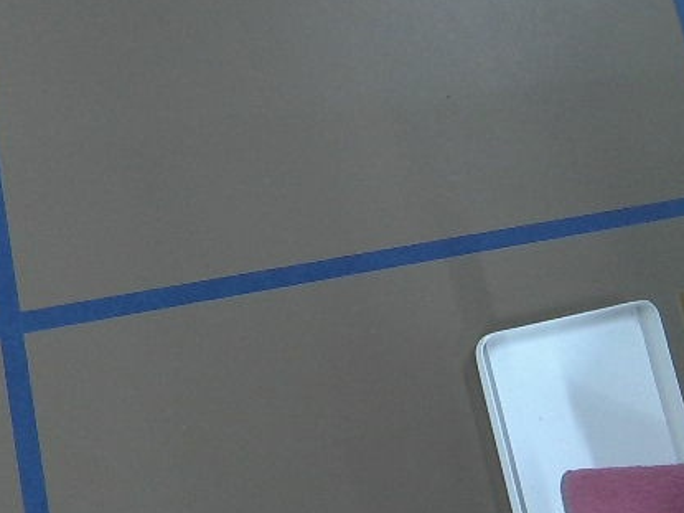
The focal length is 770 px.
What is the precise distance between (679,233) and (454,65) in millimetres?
160

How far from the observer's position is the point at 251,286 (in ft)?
1.23

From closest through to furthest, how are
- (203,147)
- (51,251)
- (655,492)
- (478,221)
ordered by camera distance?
(655,492) → (51,251) → (203,147) → (478,221)

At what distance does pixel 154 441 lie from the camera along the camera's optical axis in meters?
0.35

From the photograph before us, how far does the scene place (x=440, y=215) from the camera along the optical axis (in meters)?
0.41

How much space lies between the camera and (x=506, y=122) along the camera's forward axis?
1.395ft

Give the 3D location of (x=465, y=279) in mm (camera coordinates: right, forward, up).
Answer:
(65, 402, -12)

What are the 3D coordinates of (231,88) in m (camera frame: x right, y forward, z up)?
(-0.057, 0.393, 0.086)

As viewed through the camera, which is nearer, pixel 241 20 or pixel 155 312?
pixel 155 312

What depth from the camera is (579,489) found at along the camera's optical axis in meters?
0.32

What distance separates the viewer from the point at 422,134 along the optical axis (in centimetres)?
41.2

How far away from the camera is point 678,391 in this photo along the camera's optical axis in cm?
41.3

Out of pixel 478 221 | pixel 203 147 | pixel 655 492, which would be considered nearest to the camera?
pixel 655 492

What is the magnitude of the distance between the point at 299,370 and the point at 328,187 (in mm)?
95

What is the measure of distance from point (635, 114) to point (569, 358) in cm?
15.0

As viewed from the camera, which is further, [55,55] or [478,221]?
[478,221]

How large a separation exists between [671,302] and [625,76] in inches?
5.23

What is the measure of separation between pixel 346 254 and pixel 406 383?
71mm

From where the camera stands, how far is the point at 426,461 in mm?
379

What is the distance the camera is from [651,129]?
44.6 cm

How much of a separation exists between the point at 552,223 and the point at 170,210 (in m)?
0.20

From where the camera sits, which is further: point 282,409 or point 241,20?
point 241,20

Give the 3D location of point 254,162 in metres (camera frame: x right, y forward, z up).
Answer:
(-0.044, 0.388, 0.048)
